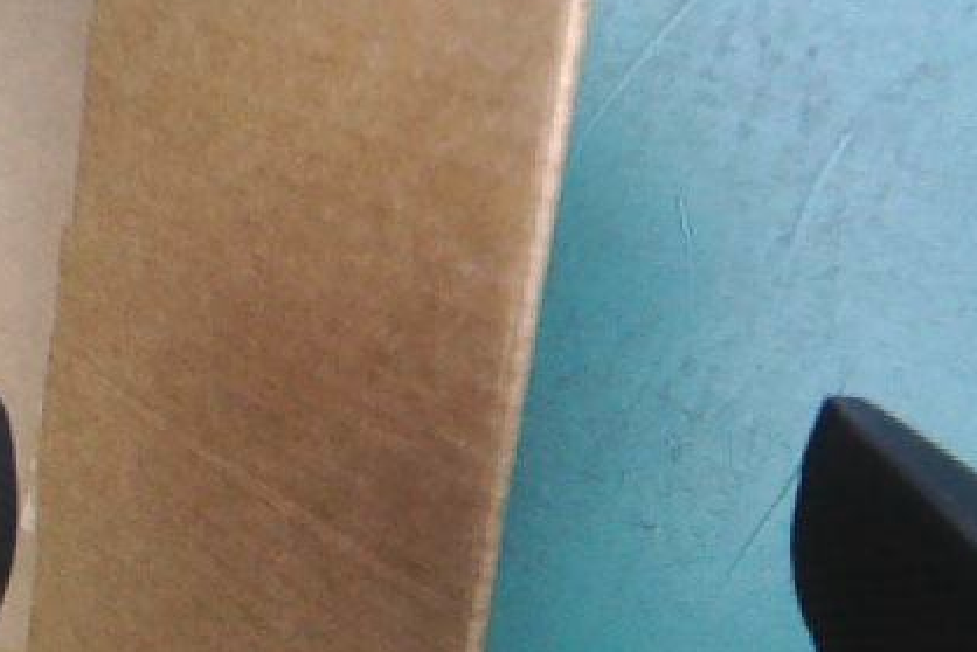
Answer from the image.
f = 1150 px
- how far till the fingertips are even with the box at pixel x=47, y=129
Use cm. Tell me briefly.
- Approximately 13.9 centimetres.
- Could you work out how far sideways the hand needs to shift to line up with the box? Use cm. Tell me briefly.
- 7.8 centimetres left, roughly.
